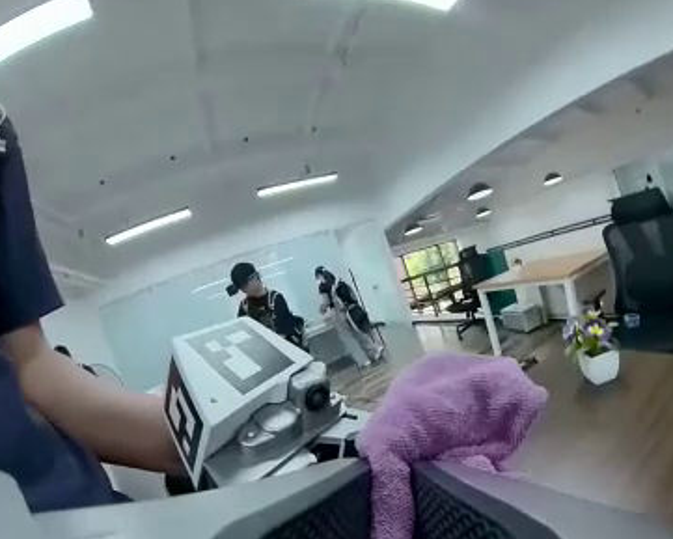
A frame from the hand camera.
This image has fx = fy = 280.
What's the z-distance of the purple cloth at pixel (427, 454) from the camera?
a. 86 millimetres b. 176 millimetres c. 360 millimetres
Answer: a
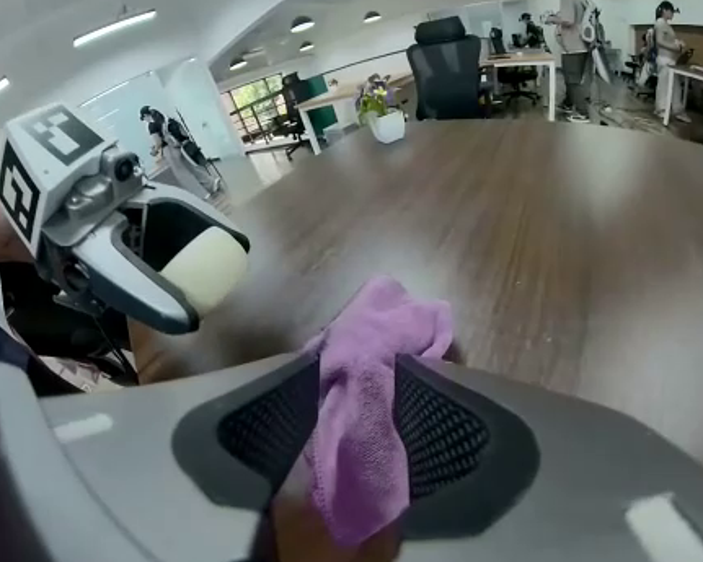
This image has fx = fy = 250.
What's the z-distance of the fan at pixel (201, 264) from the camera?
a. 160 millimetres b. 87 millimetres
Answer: a
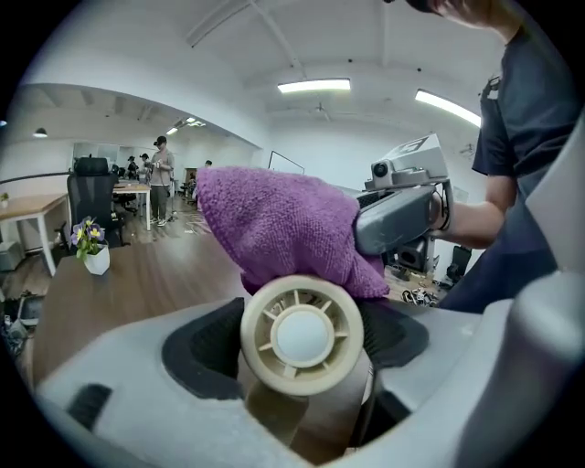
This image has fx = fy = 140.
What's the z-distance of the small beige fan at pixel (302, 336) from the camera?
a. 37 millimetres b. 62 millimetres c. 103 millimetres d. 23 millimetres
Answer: b
